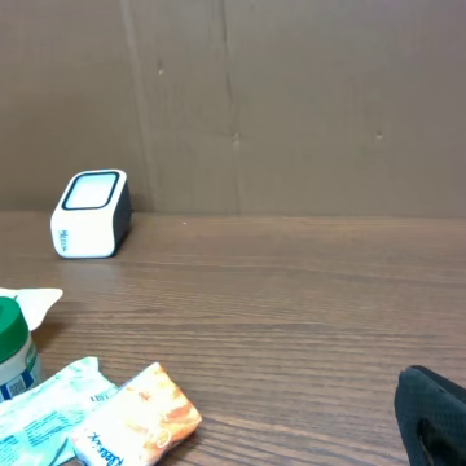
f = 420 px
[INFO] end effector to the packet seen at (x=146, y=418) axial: 13 cm
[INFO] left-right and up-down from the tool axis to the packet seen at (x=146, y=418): left 3 cm and down 16 cm
